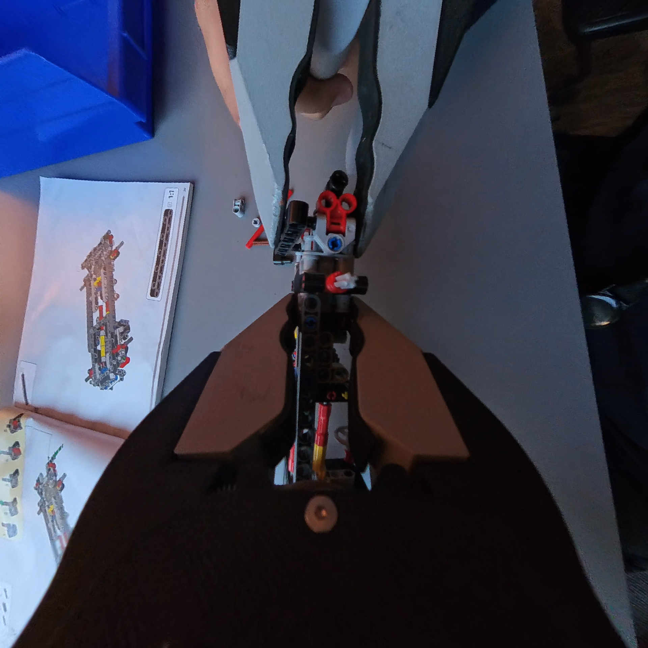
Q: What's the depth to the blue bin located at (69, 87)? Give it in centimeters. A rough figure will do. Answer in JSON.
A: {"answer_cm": 21}
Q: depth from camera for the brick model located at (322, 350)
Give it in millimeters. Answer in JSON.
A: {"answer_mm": 115}
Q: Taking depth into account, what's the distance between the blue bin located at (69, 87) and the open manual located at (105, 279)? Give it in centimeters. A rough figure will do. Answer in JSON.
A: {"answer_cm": 16}
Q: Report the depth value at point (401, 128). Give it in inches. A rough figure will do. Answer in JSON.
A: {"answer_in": 4}
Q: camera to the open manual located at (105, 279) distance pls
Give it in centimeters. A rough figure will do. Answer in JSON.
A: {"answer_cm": 28}
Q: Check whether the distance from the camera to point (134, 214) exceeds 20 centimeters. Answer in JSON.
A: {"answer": true}
